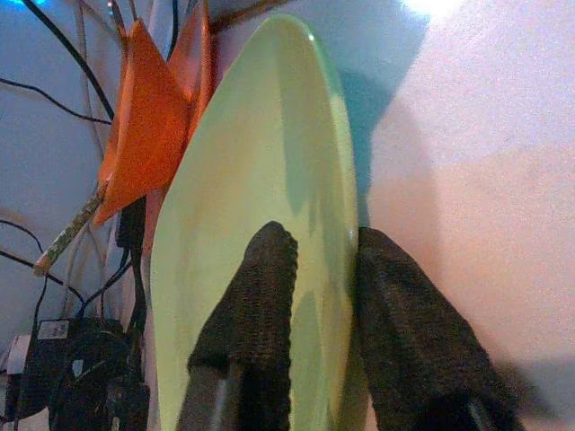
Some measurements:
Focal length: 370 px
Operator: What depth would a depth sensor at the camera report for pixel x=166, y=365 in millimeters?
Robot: I'd estimate 239 mm.
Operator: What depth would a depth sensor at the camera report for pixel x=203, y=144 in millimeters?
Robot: I'd estimate 235 mm.
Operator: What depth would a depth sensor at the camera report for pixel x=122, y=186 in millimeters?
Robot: I'd estimate 288 mm.
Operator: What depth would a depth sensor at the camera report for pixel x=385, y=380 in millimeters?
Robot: I'd estimate 67 mm.
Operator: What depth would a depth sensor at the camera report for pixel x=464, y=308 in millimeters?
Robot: I'd estimate 84 mm.
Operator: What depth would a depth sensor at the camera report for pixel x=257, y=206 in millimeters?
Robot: I'd estimate 177 mm.
